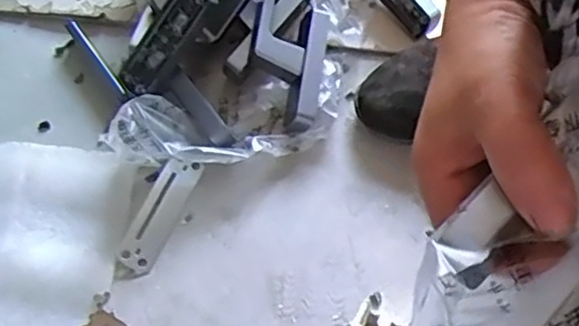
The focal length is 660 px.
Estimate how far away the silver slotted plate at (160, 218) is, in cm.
49.0
